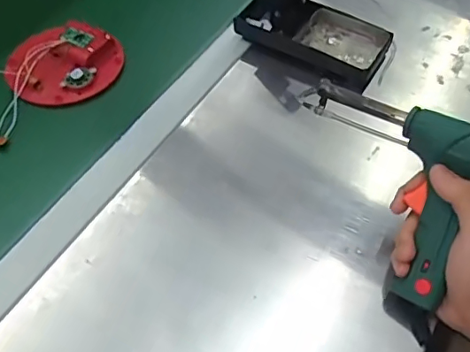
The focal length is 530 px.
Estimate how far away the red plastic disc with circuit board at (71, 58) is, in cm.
58.3
